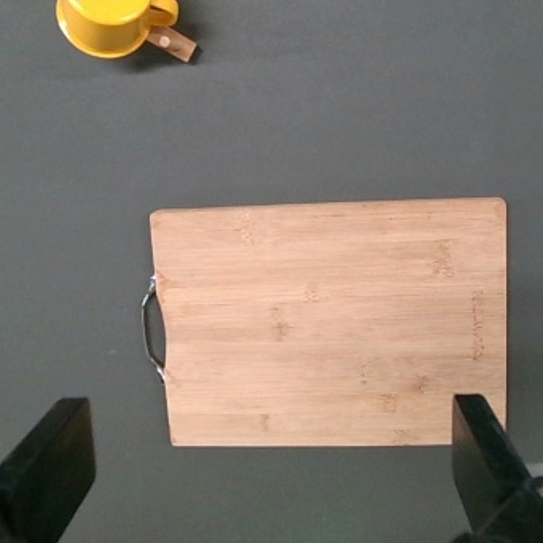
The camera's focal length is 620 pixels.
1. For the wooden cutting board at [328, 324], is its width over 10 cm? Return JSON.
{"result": true}
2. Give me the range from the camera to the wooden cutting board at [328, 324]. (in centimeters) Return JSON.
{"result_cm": 58.7}
